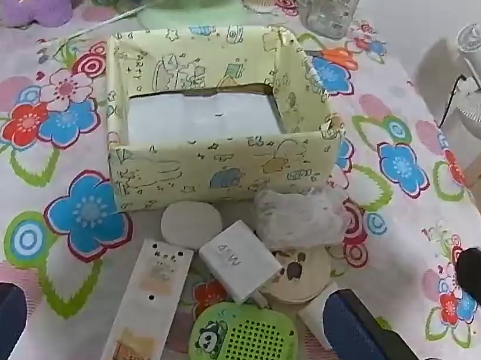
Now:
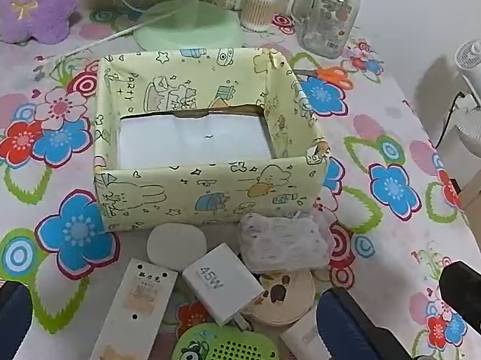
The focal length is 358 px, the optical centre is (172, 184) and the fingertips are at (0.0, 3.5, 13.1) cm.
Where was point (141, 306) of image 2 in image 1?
[157, 287]
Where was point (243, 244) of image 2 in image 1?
[258, 221]
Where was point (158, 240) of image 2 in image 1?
[172, 219]
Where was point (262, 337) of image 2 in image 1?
[281, 315]
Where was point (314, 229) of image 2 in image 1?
[328, 206]
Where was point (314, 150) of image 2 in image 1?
[328, 126]
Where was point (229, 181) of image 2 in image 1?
[245, 156]
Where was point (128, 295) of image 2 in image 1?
[144, 275]
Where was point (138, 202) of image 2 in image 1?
[153, 179]
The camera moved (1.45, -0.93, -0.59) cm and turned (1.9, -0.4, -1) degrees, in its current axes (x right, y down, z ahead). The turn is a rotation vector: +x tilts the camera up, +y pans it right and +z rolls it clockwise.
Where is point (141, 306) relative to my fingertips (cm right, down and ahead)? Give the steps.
In image 1: (157, 287)
Lens distortion: too large to triangulate
Estimated depth ≈ 28.4 cm
Right of the camera ≈ -2.6 cm
Down from the camera ≈ 10.2 cm
From the fingertips = (right, down, depth) − fingertips = (-2.6, 10.2, 28.4) − (0.0, 3.5, 13.1) = (-2.6, 6.7, 15.3) cm
Would closing now pinch that exact spot? no
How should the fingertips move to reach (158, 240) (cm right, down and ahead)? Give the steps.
In image 1: (172, 219)
Lens distortion: small
With the camera's turn undone = (172, 219) rotated by (-1.9, 0.4, 1) degrees = (174, 231)
Shift in x = 174 − 158 = 16 px
Pixels from centre = 174 − 172 = 2 px
Depth = (focal length × move right − pixels from centre × move ahead) ÷ shift = (358 × 1.45 − 2 × (-0.59)) ÷ 16 = (519.1 − (-1.18)) ÷ 16 = 520.28 ÷ 16 = 32.5 cm
Right of the camera = (x − centre x) × depth ÷ focal length = (158 − 172) × 32.5 ÷ 358 = -1.3 cm
Down from the camera = (y − centre y) × depth ÷ focal length = (240 − 184) × 32.5 ÷ 358 = 5.1 cm
From the fingertips = (right, down, depth) − fingertips = (-1.3, 5.1, 32.5) − (0.0, 3.5, 13.1) = (-1.3, 1.6, 19.4) cm
Would closing now pinch that exact spot? no
